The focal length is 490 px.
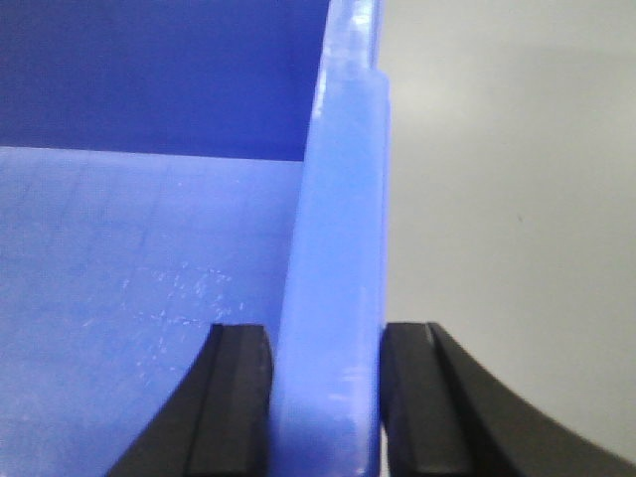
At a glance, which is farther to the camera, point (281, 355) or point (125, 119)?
point (125, 119)

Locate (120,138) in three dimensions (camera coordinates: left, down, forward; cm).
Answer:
(12.3, -5.3, 31.1)

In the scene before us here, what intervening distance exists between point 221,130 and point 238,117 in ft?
0.06

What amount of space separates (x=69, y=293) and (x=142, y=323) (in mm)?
50

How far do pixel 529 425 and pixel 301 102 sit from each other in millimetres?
247

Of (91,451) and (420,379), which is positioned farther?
(91,451)

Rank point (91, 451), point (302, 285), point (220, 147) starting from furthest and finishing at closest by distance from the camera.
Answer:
point (220, 147) > point (91, 451) > point (302, 285)

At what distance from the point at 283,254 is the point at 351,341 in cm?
24.0

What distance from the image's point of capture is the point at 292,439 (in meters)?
0.09

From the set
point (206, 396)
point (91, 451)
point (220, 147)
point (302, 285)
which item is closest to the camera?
point (206, 396)

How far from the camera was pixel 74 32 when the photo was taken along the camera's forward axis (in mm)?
259

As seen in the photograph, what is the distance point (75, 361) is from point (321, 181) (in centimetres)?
21.1

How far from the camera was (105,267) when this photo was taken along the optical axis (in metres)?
0.28

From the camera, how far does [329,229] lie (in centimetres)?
11.4

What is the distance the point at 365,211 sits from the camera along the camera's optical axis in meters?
0.11

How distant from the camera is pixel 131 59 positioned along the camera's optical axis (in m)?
0.26

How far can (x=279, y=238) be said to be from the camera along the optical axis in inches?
12.44

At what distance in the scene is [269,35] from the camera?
24.2cm

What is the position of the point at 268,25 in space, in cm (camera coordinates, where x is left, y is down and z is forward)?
(2.3, -9.6, 24.0)

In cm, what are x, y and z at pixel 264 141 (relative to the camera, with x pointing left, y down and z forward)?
(3.3, -5.2, 31.8)

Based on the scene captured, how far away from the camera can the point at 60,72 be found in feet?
0.94

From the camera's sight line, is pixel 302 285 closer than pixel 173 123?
Yes

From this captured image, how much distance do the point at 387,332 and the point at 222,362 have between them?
35 mm
